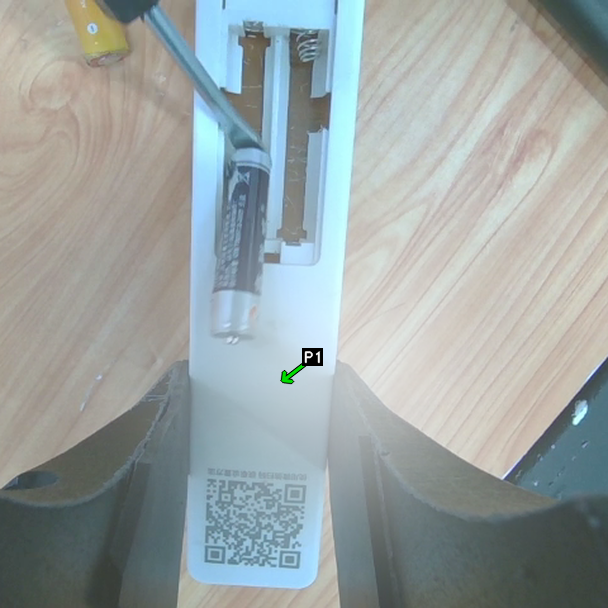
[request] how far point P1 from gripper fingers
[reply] 2.2 cm.
